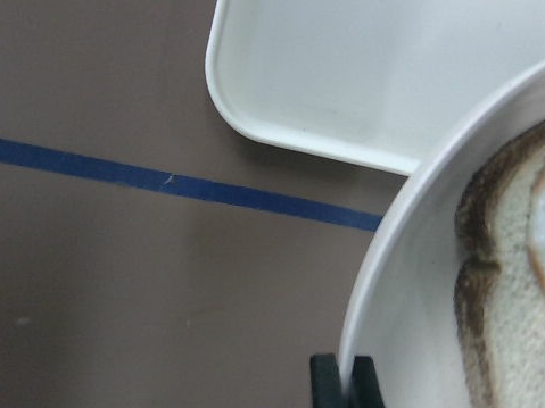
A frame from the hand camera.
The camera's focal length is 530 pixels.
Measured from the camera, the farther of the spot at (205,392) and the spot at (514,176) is the spot at (205,392).
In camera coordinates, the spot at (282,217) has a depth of 28.8cm.
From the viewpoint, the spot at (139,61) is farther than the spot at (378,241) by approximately 9.5cm.
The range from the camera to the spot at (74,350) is 26.7cm.
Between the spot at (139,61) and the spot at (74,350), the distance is 14.5cm.
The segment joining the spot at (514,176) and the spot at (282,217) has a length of 15.0cm.
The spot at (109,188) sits 25.6cm from the camera.
